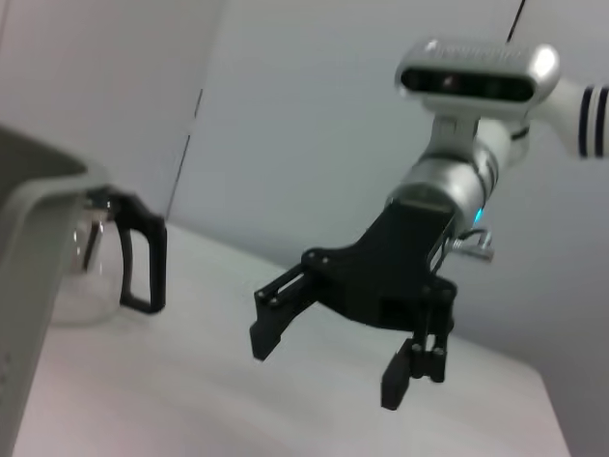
### Camera distance of the spot at pixel column 508, row 214 (centimetres)? Use a full sentence.
Along the camera's viewing axis, the spot at pixel column 508, row 214 is 83.0 centimeters out.

### The spot at pixel column 243, row 90 vs the spot at pixel column 78, row 242: is the first one nearer the camera?
no

### Can you estimate how far the spot at pixel column 258, row 273 is from the spot at pixel column 367, row 239 (centimetres)? Use a full sentence.
Measured point to point, the spot at pixel column 367, row 239 and the spot at pixel column 258, row 273 are 43.8 centimeters apart.

### What's the length of the vector from the spot at pixel column 39, row 184 to the spot at pixel column 508, row 214 (centimetres)? Use a full sentence.
From the spot at pixel column 39, row 184 to the spot at pixel column 508, row 214 it is 73.1 centimeters.

### Farther one, the spot at pixel column 367, row 239 or the spot at pixel column 39, row 184? Use a full sentence.
For the spot at pixel column 367, row 239 versus the spot at pixel column 39, row 184, the deeper object is the spot at pixel column 367, row 239.

### What distance is the spot at pixel column 101, row 336 from the camera at (centimetres)? Use a full sentence.
From the lens, the spot at pixel column 101, row 336 is about 50.2 centimeters away.

### depth of the spot at pixel column 258, row 273
Measure in centimetres. Use a full sentence.
Relative to the camera, the spot at pixel column 258, row 273 sits at a depth of 80.0 centimeters.

### Can you estimate how far the spot at pixel column 243, row 90 is from the spot at pixel column 78, row 242 (centimetres)? Use a full sentence.
distance from the spot at pixel column 78, row 242 to the spot at pixel column 243, row 90 is roughly 42.3 centimeters

